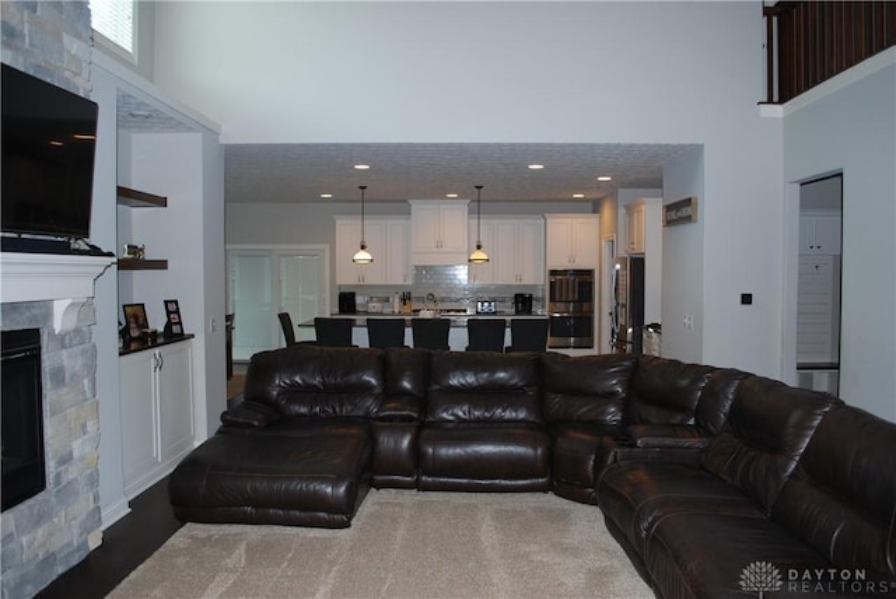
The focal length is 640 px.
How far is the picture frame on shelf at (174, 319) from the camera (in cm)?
523.4
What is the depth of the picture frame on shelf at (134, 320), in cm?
499.6
